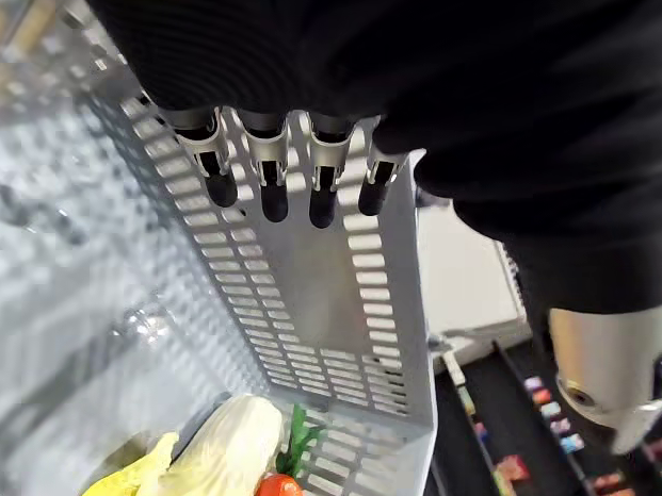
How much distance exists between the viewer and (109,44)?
7.56 inches

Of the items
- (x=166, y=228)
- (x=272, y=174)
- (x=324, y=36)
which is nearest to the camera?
(x=324, y=36)

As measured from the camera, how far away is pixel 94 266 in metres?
0.239

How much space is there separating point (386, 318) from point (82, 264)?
226 mm

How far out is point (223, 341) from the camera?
34.2 cm

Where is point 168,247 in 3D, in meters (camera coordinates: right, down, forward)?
(-0.143, 0.000, 0.289)

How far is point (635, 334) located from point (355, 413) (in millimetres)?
296

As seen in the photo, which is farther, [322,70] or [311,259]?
[311,259]

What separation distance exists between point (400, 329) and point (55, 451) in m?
0.248

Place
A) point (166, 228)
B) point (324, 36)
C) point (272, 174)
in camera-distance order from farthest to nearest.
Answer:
point (166, 228) → point (272, 174) → point (324, 36)

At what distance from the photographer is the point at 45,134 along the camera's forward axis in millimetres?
213

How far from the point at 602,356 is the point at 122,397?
30.6 centimetres

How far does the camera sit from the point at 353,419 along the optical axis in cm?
34.3

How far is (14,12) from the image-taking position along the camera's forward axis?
15.9cm

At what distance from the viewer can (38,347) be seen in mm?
207

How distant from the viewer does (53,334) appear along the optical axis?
21.5 cm

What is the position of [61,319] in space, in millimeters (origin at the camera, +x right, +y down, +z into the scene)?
(-181, 49, 219)

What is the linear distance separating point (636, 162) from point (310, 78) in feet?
0.227

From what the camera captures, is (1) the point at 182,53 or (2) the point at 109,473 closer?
(1) the point at 182,53

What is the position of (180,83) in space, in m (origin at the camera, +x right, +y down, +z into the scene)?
(-0.035, -0.038, 0.077)

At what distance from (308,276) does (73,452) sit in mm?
202

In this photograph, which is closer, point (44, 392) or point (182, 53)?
point (182, 53)

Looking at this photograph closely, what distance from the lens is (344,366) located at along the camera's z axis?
1.053ft
